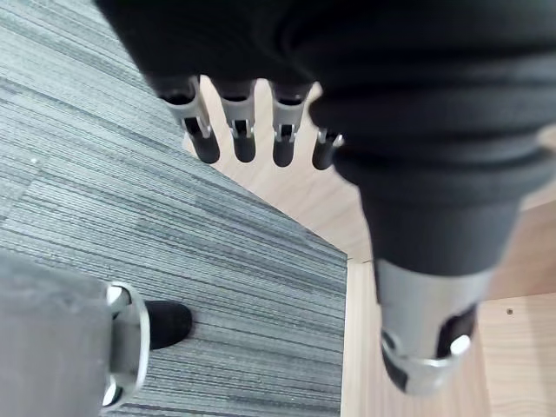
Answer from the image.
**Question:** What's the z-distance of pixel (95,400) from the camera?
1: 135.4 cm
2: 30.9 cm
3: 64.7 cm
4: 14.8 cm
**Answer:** 4: 14.8 cm

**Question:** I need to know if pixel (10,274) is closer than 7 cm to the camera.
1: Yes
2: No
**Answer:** 2: No

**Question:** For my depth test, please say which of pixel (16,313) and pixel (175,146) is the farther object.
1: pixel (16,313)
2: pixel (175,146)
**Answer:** 2: pixel (175,146)

